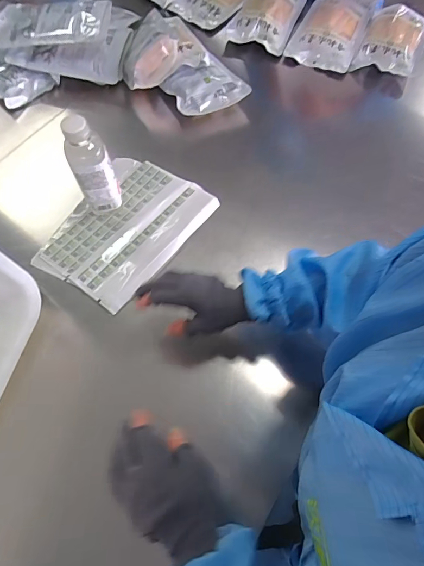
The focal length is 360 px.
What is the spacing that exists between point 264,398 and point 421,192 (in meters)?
0.525

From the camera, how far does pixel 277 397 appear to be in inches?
22.89

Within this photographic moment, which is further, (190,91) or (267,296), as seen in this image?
(190,91)

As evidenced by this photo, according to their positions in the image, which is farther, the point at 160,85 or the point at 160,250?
the point at 160,85

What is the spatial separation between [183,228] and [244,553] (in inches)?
20.21

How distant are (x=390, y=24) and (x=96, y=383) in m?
1.103

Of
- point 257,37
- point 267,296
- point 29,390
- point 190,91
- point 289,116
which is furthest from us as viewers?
point 289,116

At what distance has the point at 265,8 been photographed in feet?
3.143

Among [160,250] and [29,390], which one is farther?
[160,250]

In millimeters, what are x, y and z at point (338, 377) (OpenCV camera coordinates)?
(123, 92, 338)

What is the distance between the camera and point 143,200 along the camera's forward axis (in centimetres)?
70.9

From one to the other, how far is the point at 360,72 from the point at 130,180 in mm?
648

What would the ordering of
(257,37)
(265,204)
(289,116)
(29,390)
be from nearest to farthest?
(29,390)
(265,204)
(257,37)
(289,116)

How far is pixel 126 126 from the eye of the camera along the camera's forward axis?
0.918 metres

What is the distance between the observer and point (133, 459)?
36.3cm

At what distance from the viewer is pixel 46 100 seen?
2.922 feet

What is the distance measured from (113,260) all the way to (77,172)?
0.507 feet

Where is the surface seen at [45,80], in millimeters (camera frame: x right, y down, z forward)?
(-381, -464, 858)

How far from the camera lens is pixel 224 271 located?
2.129ft

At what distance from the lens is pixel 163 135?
934mm

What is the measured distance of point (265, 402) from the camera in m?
0.578

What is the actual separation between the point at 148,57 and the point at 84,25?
6.83 inches

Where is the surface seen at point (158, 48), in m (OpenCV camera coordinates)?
(-0.116, -0.507, 0.804)
